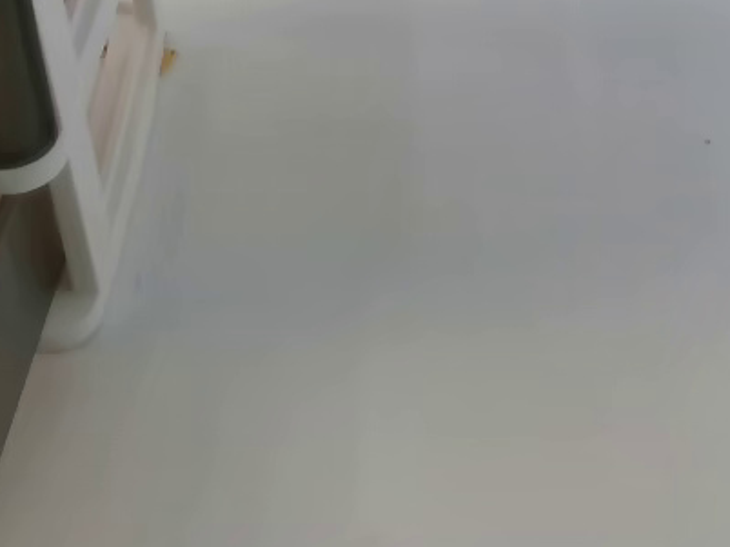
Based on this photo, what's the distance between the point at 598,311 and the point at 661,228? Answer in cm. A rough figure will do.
6 cm
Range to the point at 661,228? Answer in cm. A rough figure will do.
50 cm
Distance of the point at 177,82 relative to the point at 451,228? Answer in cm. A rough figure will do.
16 cm
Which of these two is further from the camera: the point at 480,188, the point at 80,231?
the point at 480,188
